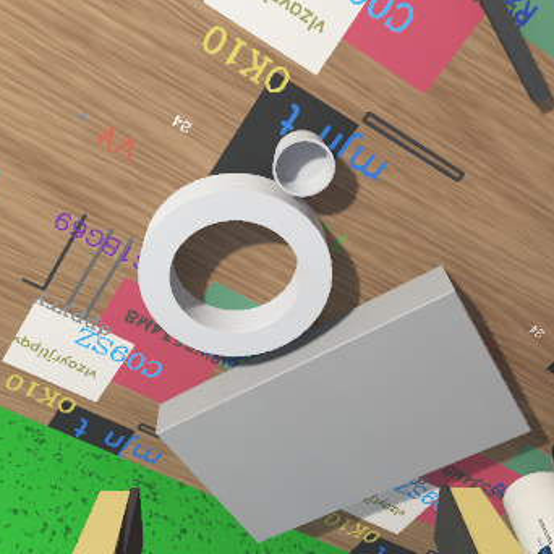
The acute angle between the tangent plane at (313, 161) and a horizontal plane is 1 degree.
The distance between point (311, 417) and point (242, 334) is 77 millimetres.
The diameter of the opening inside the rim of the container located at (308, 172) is 30 millimetres.
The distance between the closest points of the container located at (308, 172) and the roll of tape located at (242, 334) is 4 millimetres.
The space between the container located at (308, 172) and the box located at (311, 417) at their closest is 91 millimetres.
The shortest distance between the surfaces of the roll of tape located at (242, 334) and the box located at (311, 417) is 14 millimetres.
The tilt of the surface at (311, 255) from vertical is 90 degrees.
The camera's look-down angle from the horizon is 59 degrees.
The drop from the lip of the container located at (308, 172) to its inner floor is 14 millimetres.
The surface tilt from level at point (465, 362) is 0 degrees.
